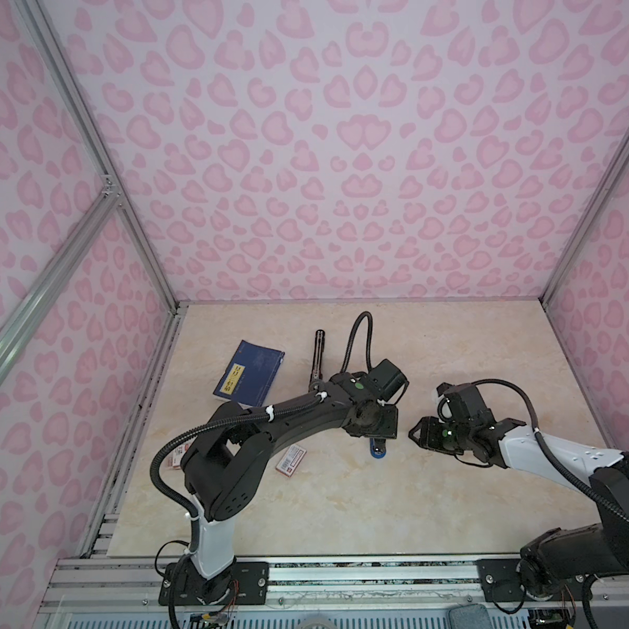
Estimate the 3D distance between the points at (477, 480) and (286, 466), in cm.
43.0
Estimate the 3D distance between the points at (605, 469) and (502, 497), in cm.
43.1
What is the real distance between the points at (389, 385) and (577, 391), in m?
0.627
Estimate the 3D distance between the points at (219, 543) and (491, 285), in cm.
103.5
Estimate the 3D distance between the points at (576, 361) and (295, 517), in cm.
89.9
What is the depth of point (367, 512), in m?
0.834
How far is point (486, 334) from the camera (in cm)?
115.7
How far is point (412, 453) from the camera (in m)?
0.917
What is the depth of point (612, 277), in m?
0.996
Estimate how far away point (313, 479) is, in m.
0.880
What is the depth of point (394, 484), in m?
0.873
